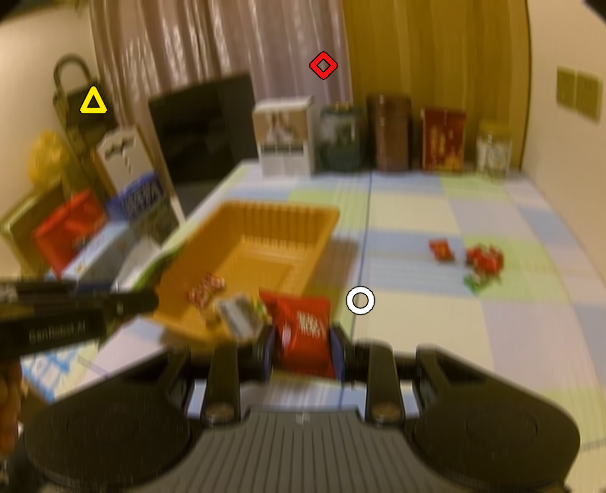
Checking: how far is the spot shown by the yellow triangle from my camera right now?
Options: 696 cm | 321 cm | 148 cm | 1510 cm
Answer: 148 cm
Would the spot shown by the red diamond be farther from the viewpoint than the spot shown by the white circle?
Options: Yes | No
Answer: Yes
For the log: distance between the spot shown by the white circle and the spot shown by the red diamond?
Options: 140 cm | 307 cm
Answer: 140 cm
